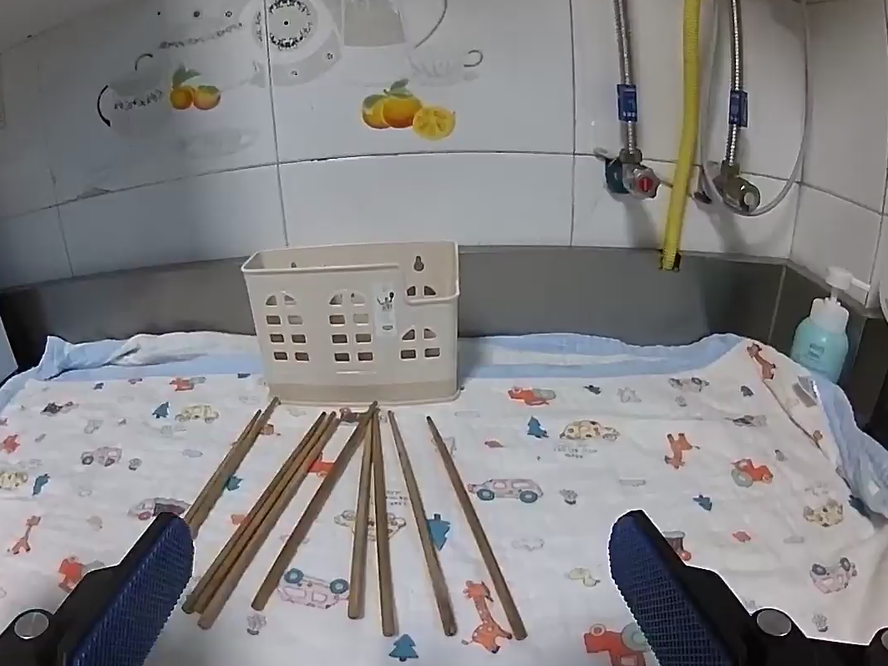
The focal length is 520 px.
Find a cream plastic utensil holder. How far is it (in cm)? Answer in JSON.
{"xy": [348, 322], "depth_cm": 45.8}
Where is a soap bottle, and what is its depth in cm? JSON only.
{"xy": [822, 337], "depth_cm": 39.9}
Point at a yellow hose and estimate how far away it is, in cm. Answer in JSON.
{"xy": [692, 92], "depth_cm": 42.1}
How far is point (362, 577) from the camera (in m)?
0.32
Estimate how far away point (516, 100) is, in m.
0.49
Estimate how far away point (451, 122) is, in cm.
50.5
